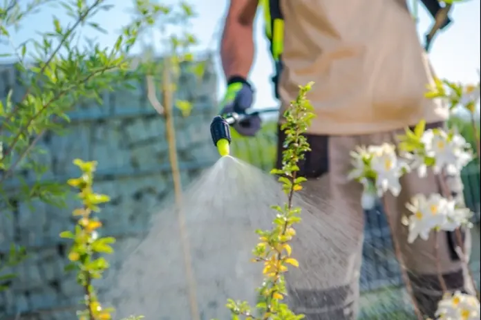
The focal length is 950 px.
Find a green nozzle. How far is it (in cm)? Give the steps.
Pixel: (220, 135)
Opposite edges: (217, 115), (224, 155)
Span in pixels = sqrt((224 - 217)^2 + (155 - 115)^2) = 41 px
Real span: about 7.5 cm
Depth = focal length * real span / span in pixels = 950 * 7.5 / 41 = 173.8 cm
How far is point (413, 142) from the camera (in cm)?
222.8
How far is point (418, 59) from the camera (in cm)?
231.8
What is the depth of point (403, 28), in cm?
231.0
